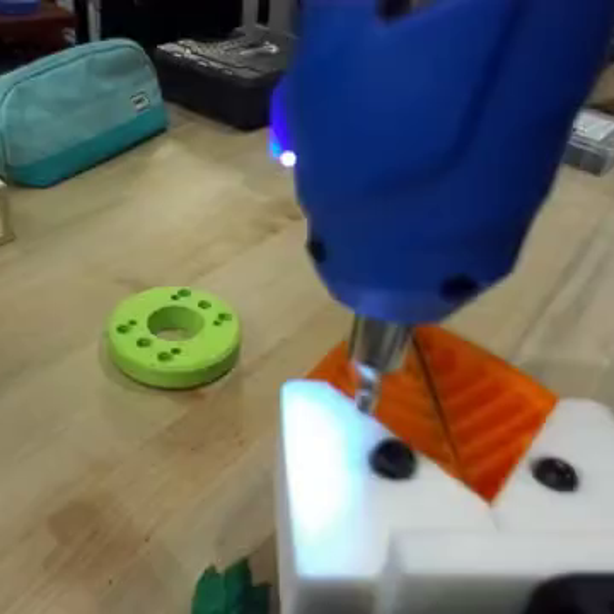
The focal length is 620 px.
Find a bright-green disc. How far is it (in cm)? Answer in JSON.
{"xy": [174, 324], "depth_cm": 43.6}
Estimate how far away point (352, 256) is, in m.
0.097
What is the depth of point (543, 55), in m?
0.076
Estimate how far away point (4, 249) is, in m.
0.500
